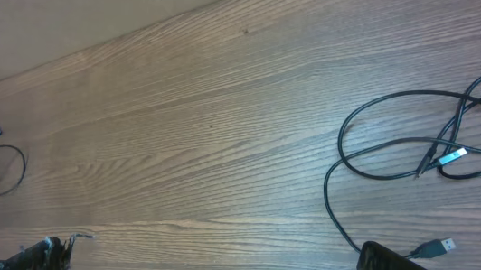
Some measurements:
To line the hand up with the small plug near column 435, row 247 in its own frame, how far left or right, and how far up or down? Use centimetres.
right: 26.5 centimeters, then down: 18.8 centimeters
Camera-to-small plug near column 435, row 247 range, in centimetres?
approximately 35.4 centimeters
